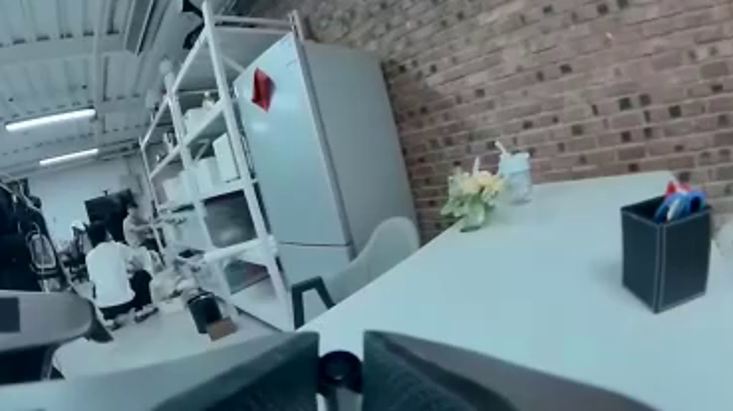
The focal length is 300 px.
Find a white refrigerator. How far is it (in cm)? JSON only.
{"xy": [326, 153], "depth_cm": 112.8}
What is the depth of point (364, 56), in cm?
138.5
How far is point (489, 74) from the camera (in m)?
1.17
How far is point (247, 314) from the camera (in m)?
2.22
